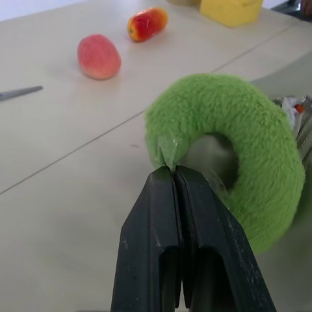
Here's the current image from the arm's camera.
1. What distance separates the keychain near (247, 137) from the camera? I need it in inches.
around 3.6 in
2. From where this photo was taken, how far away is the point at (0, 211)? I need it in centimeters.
around 22.7 cm
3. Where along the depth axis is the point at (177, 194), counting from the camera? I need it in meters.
around 0.082 m
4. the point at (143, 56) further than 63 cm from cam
no
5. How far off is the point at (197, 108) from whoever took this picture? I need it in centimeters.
around 9.4 cm
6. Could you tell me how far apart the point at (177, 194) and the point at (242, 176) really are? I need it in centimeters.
around 2.8 cm
